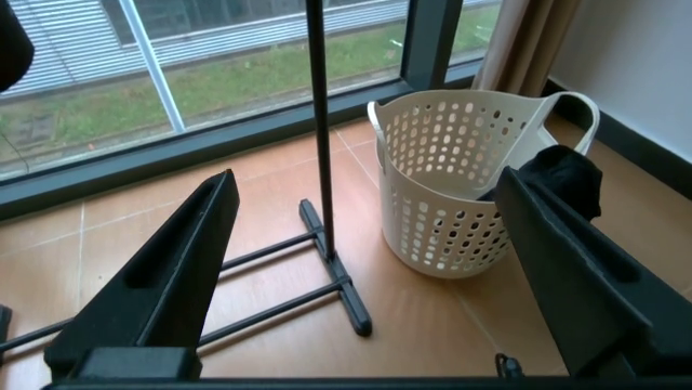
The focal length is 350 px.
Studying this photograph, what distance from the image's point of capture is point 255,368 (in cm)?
71.3

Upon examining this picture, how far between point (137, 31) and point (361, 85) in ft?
2.357

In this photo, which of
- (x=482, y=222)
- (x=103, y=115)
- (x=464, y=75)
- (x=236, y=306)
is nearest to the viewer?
(x=482, y=222)

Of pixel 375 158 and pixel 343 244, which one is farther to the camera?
pixel 375 158

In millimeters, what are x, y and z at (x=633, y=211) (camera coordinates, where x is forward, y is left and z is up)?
(1009, -833, -48)

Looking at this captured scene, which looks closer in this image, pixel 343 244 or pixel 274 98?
pixel 343 244

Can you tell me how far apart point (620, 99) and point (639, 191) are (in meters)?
0.307

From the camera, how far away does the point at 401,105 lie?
85.3cm

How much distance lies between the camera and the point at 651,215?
3.278 feet

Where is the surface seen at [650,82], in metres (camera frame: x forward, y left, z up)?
(1.052, -0.919, 0.336)

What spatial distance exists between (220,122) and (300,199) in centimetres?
38.3

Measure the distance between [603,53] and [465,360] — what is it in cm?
107.7

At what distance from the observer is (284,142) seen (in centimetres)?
119.0

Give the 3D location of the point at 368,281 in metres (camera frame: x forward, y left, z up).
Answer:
(0.856, -0.058, -0.208)

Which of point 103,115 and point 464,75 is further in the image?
point 464,75

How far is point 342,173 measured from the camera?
110.2cm

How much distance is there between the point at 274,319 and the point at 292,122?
63.5cm

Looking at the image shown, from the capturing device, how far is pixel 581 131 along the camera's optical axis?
125.7 cm

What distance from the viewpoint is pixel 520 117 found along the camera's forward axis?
2.749ft

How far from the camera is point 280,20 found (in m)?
1.037

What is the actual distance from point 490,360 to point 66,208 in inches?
46.09

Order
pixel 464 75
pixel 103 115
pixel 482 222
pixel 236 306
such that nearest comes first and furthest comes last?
pixel 482 222
pixel 236 306
pixel 103 115
pixel 464 75

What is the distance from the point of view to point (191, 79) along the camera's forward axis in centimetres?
102.7
